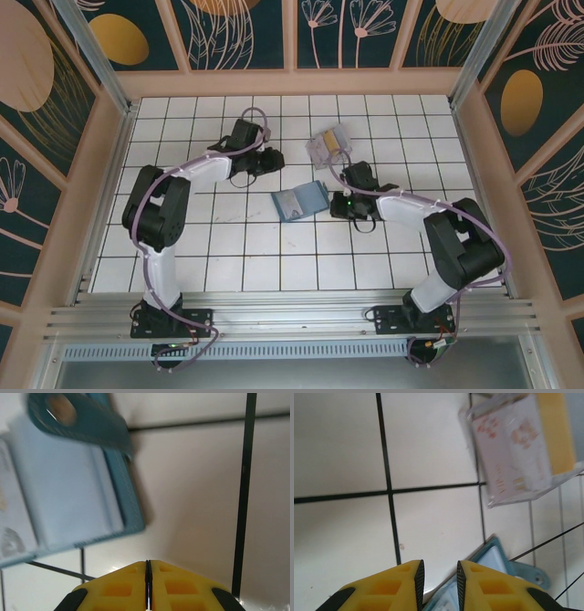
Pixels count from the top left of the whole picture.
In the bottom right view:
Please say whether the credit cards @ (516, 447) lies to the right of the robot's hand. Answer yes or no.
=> Yes.
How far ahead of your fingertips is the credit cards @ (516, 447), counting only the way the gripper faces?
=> About 0.103 metres.
